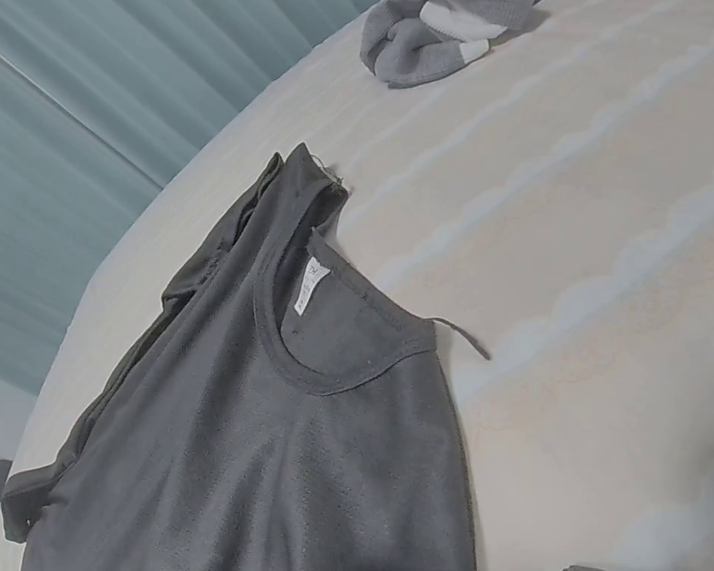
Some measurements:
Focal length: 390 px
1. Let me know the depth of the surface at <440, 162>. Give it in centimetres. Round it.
The depth is 23 cm.
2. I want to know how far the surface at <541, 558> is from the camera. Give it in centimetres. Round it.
I'd say 8 cm.
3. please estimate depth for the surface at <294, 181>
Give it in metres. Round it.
The depth is 0.28 m.
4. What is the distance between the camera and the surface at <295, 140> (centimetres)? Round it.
46 cm or so.
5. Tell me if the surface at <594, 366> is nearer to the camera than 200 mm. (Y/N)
Y
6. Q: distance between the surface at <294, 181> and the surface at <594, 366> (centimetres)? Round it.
About 23 cm apart.
